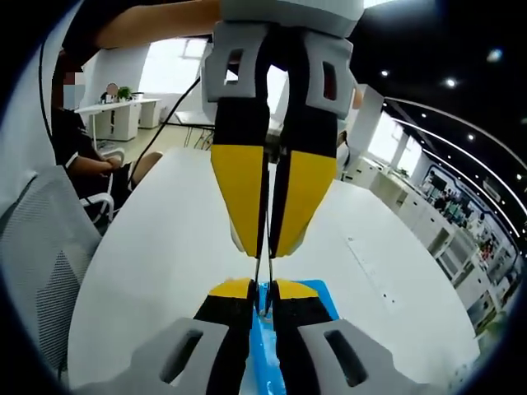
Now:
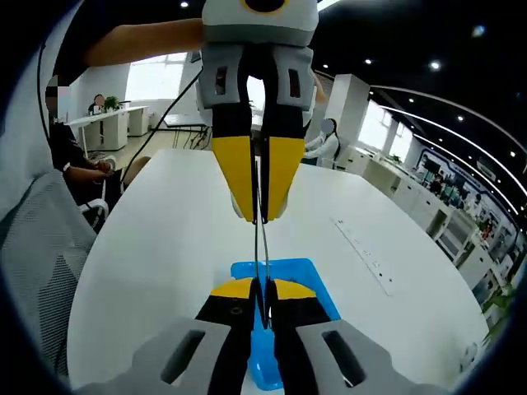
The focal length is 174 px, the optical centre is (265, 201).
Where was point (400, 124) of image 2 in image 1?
[410, 138]
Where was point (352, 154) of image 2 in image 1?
[360, 164]
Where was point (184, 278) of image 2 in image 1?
[193, 292]
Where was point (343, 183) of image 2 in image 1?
[353, 198]
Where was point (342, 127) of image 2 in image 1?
[353, 137]
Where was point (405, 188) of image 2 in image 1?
[411, 204]
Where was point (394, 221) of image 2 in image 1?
[400, 240]
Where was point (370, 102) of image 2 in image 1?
[383, 114]
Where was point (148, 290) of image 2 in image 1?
[156, 302]
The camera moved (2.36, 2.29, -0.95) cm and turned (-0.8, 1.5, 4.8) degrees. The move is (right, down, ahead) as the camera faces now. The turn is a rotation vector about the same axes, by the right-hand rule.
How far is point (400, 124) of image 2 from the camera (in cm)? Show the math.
Match in image 1: (410, 138)
Lens distortion: too large to triangulate
Depth ~ 425.0 cm
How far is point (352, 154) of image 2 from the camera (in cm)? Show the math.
Match in image 1: (360, 164)
Lens distortion: too large to triangulate
Depth ~ 323.4 cm
